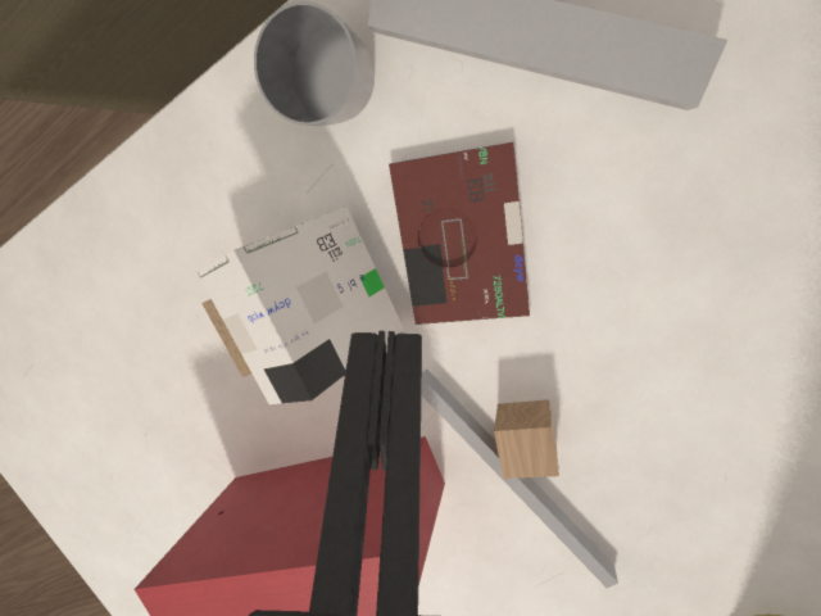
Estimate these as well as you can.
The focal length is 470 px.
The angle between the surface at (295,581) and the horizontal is 0 deg.
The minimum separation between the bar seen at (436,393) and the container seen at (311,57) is 18.8 cm.
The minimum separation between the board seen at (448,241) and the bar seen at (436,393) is 4.0 cm.
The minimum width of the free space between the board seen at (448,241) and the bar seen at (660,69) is 4.1 cm.
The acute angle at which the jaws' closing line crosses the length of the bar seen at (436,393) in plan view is 45 deg.
